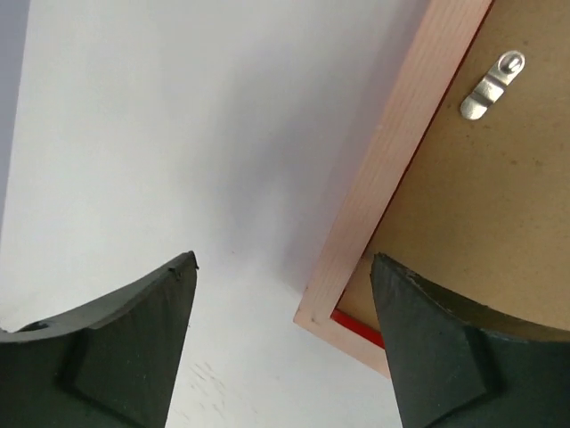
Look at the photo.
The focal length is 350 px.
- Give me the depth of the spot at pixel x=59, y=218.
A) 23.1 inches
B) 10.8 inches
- B) 10.8 inches
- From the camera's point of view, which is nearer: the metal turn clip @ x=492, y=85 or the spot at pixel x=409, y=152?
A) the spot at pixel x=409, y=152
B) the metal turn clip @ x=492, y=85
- B) the metal turn clip @ x=492, y=85
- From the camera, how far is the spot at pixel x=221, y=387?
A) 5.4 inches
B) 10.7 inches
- B) 10.7 inches
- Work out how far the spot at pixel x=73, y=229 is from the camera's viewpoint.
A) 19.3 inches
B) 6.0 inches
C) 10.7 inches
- C) 10.7 inches
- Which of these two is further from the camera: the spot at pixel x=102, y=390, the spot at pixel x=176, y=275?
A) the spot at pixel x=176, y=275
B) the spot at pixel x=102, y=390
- A) the spot at pixel x=176, y=275
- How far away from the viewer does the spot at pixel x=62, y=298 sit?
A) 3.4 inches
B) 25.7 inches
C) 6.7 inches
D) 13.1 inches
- D) 13.1 inches
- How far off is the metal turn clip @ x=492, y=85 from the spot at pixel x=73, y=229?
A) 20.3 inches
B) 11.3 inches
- B) 11.3 inches
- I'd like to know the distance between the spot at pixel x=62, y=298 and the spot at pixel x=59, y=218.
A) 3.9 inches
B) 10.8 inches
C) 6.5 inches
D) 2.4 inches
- A) 3.9 inches
